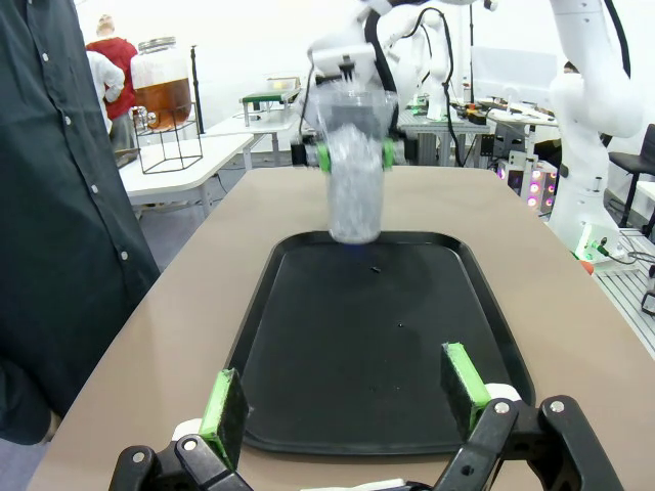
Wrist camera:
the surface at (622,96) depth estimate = 464 mm
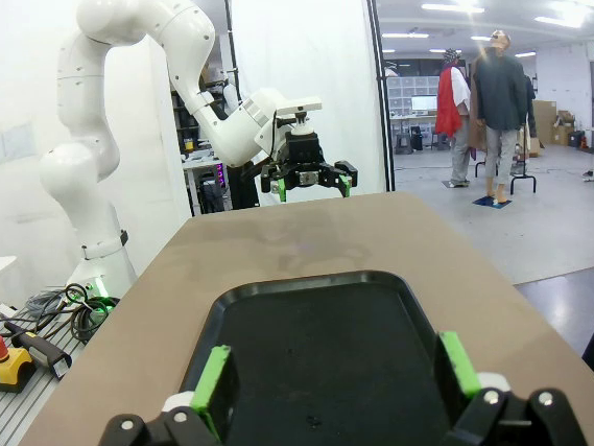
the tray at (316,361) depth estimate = 378 mm
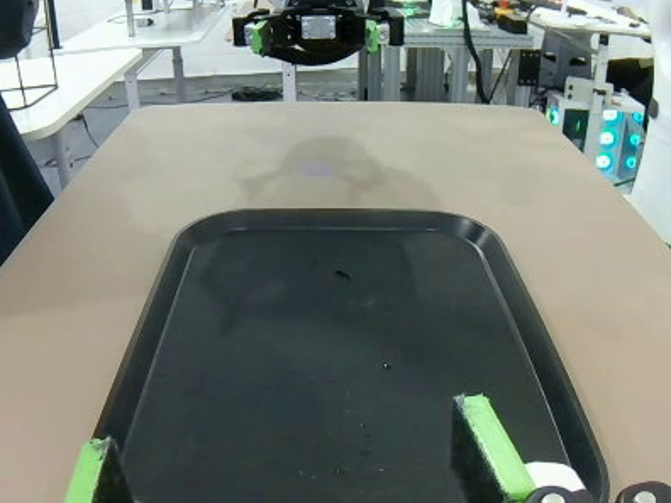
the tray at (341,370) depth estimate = 373 mm
